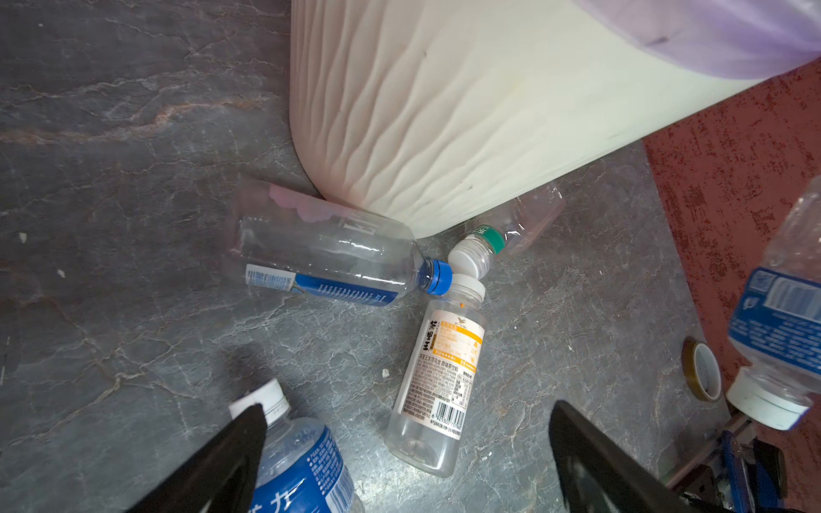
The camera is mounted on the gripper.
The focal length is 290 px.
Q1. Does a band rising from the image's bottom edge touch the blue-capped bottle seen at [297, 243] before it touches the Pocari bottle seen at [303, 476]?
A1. no

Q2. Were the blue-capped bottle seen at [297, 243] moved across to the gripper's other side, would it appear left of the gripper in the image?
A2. no

